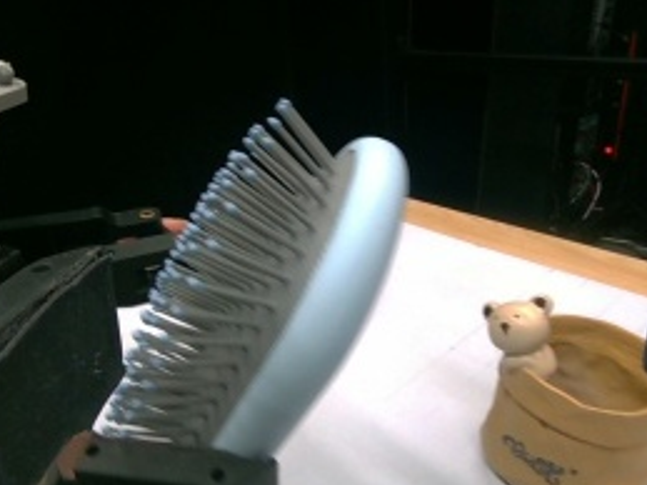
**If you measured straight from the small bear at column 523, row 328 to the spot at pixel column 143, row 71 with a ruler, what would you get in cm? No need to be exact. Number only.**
109

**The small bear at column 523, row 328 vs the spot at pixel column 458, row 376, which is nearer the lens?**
small bear at column 523, row 328

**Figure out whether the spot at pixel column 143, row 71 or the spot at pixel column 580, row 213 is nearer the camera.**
spot at pixel column 143, row 71

